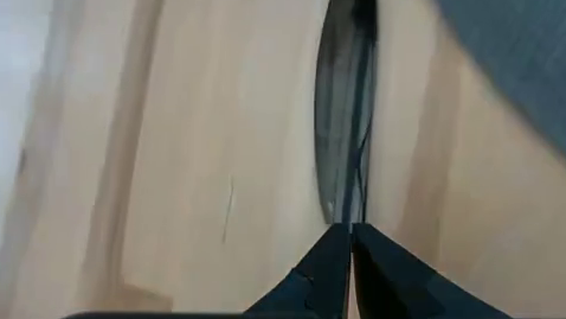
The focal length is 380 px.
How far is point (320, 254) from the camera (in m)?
0.081
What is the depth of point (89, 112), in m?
0.159
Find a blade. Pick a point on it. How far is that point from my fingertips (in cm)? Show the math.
Where the fingertips would meet: pixel (352, 243), depth ≈ 11.0 cm
Blade: pixel (346, 64), depth ≈ 13.1 cm
Forward = object depth − fingertip depth = 13.1 − 11.0 = 2.1 cm
Right of the fingertips ≈ 0.0 cm
Down from the fingertips ≈ -5.7 cm
Distance = √(forward² + right² + down²) = √(2.1² + 0.0² + (-5.7)²) = 6.1 cm
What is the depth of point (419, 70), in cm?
12.6
